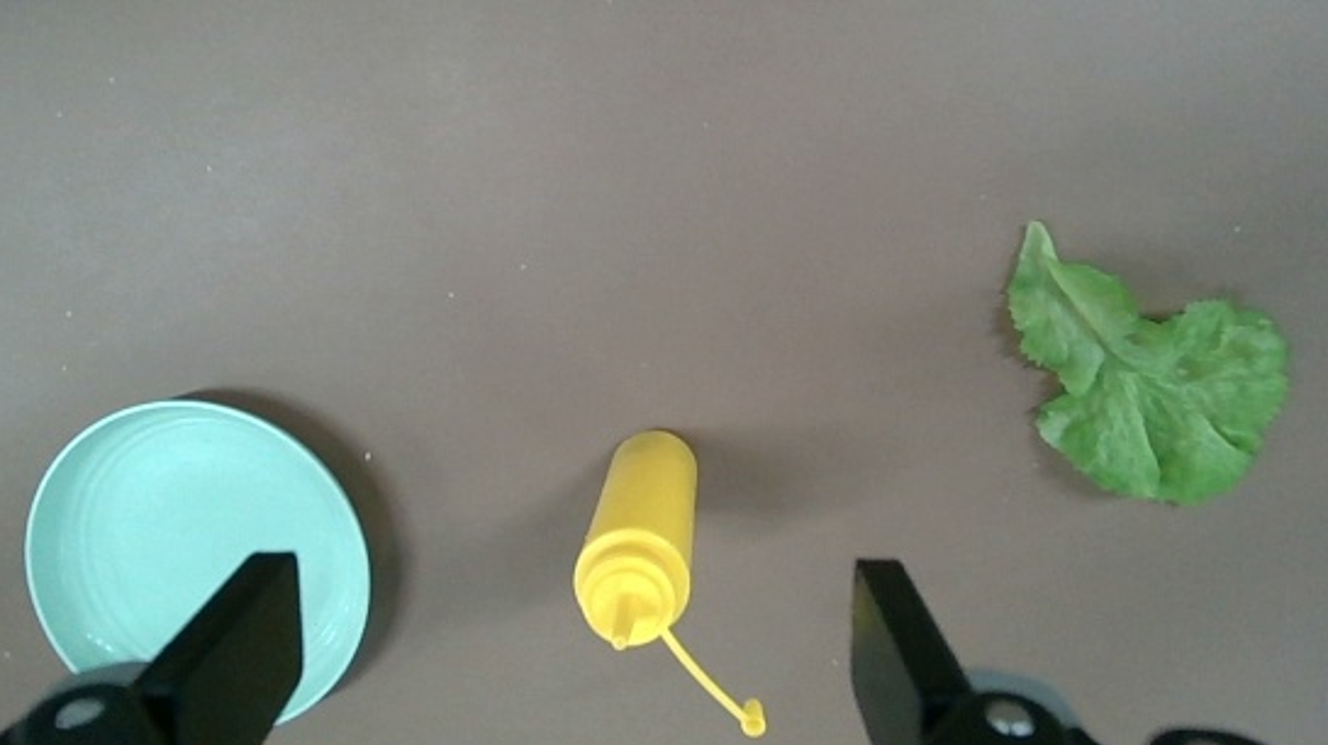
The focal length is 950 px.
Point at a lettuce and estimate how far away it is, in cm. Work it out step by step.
Position in the image: (1153, 381)
Endpoints: (1017, 333), (1263, 434)
Size in pixels = √((1263 − 1017)² + (434 − 333)²) = 266 px
True size ≈ 14.1 cm
Distance = focal length × true size ÷ size in pixels = 950 × 14.1 ÷ 266 = 50.4 cm
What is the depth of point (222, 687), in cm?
12.2
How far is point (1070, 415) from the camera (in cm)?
48.8
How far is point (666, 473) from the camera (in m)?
0.453
